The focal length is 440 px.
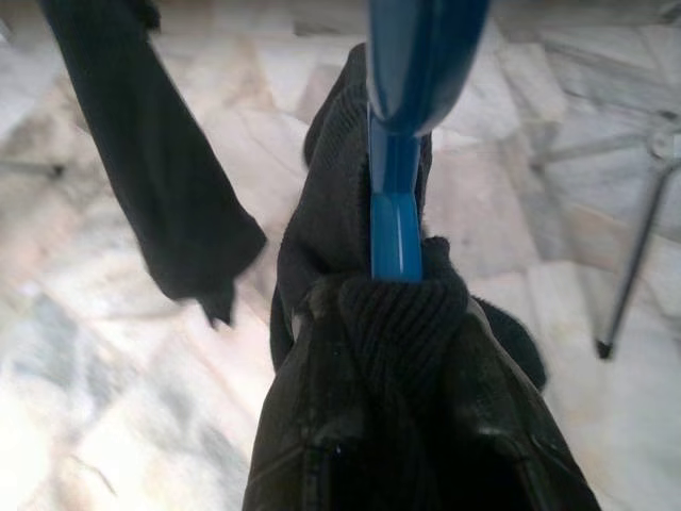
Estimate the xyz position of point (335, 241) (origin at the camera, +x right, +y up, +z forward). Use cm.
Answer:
(-0.2, 0.4, 10.0)

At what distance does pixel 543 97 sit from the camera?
1.061 meters

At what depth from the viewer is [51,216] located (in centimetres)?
88.8

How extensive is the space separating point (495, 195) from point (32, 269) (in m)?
0.950

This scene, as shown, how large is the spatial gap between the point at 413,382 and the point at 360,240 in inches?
1.42

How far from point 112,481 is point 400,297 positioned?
0.785m

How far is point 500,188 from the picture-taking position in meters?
0.930

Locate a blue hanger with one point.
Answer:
[396, 213]

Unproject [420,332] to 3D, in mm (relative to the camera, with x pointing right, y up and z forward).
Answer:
(11, -12, 65)

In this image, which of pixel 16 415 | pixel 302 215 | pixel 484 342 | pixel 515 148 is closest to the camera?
pixel 484 342

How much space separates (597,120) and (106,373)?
1179 mm

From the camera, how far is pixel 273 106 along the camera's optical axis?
1.038 metres

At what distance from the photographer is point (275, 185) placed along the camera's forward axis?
92.7 centimetres

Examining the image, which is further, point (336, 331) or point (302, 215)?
point (302, 215)

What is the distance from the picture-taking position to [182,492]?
0.660m

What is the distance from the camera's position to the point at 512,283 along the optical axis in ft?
2.717

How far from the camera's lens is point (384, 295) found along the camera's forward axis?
0.223ft

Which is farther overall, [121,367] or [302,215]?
[121,367]
